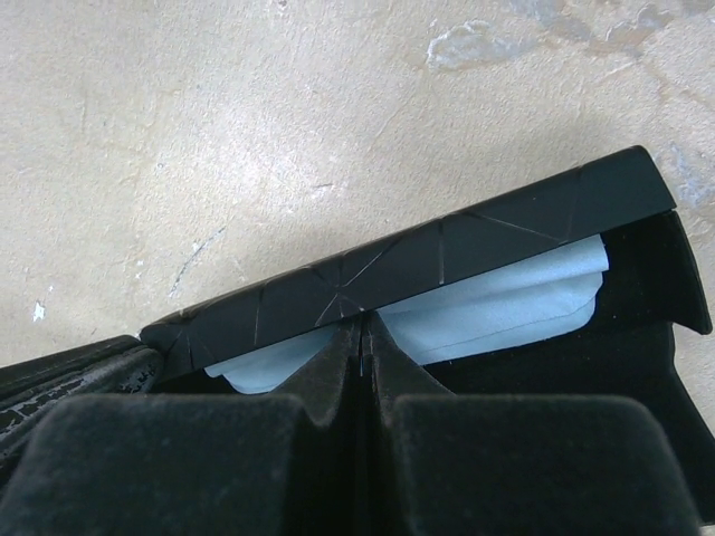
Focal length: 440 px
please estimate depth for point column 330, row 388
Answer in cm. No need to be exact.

In camera coordinates, point column 330, row 388 has a depth of 8 cm.

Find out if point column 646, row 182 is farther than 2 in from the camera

Yes

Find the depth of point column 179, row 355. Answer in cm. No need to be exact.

The distance between the lens and point column 179, row 355 is 14 cm.

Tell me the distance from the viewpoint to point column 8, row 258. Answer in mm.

The range from the camera to point column 8, row 258 is 179 mm.

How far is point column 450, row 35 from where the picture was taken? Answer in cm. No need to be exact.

Point column 450, row 35 sits 14 cm from the camera.

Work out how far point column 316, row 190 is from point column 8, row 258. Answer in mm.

The distance separating point column 316, row 190 and point column 8, row 258 is roughly 135 mm.

